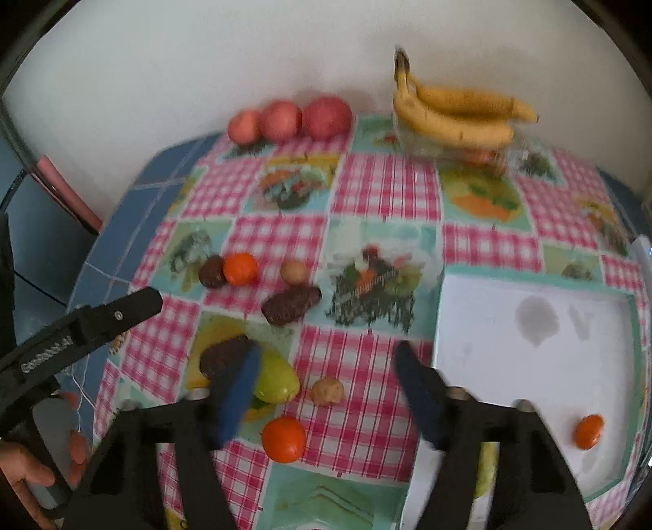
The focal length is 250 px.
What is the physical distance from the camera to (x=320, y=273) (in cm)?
24.5

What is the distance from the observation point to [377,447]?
16.4 cm

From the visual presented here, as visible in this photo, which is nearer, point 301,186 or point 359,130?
point 301,186

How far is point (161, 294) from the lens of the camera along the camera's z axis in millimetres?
278

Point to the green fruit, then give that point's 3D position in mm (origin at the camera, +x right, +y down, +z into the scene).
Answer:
[274, 381], at (-38, 76, 175)

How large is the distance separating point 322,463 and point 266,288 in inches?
6.88

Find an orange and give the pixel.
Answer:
[283, 439]

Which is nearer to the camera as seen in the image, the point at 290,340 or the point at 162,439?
the point at 162,439

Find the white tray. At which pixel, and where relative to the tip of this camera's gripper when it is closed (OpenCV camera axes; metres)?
[529,347], offset (0.184, 0.024, 0.035)

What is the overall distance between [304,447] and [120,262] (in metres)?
0.420

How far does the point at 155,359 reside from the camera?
23.7cm

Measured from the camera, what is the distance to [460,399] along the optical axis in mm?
72

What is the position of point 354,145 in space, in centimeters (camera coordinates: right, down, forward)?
(4.4, -19.9, 33.1)

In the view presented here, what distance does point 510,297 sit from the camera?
0.188m

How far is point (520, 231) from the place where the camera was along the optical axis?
210 mm

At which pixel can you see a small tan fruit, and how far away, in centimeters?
(326, 391), 17.5 centimeters

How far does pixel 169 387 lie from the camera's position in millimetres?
218

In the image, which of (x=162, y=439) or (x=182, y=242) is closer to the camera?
(x=162, y=439)

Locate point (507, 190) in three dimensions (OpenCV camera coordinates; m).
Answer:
(0.231, -0.114, 0.239)

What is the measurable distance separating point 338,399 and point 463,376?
0.343 feet

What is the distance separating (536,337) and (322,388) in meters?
0.200
